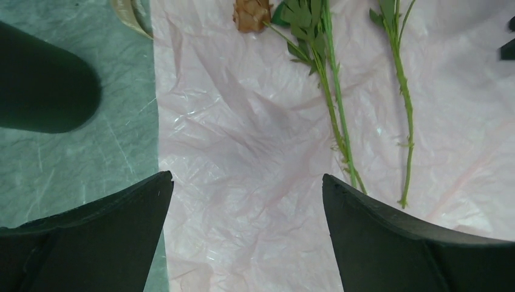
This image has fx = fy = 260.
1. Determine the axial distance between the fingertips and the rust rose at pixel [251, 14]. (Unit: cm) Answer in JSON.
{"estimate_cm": 23}
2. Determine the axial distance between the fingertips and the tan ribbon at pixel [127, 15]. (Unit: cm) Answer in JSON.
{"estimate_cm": 24}
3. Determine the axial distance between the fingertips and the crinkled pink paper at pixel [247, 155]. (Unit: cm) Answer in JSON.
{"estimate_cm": 12}
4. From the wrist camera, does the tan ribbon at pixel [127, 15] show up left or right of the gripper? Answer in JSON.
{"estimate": "left"}
